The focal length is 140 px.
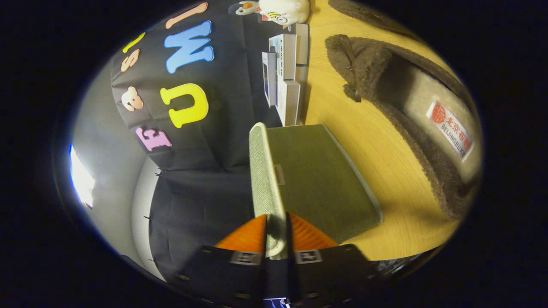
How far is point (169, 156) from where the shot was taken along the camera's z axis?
101.9 centimetres

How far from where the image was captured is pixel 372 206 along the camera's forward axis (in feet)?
0.555

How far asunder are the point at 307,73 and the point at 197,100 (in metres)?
0.688

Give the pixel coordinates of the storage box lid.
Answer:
[266,179]

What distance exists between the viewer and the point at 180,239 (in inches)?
26.88

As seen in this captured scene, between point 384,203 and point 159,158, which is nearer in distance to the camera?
point 384,203

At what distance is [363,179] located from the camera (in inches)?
8.06

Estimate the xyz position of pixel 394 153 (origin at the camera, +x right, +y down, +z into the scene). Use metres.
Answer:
(0.160, -0.009, 0.145)

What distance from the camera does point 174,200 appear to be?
90.8cm

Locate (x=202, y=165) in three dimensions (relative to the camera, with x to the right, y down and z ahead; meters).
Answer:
(-0.698, 0.068, 1.171)

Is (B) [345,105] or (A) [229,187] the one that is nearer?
(B) [345,105]

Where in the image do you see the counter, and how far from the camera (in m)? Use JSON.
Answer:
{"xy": [367, 141], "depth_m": 0.197}

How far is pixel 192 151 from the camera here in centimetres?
100.8

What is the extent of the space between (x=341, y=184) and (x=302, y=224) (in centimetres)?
11.3

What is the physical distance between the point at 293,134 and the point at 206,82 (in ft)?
2.285

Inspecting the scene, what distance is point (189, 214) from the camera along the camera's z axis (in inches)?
33.02

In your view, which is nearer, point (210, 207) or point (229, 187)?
point (210, 207)

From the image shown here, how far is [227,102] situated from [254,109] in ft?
0.575

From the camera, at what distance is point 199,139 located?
36.44 inches
